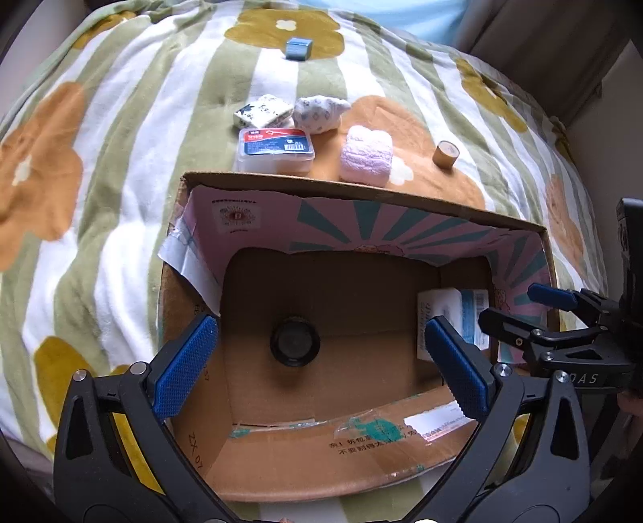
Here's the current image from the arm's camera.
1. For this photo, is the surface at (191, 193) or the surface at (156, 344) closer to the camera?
The surface at (191, 193).
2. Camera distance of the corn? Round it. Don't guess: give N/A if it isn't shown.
N/A
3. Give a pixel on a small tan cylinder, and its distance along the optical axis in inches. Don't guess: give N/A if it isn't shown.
(445, 153), 12 inches
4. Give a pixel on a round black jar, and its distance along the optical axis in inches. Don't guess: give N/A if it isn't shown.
(295, 345), 7 inches
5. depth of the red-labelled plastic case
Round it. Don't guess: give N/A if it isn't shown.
Approx. 9 inches.
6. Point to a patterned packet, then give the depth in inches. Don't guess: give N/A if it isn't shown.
(263, 111), 11 inches
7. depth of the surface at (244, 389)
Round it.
Approx. 7 inches.
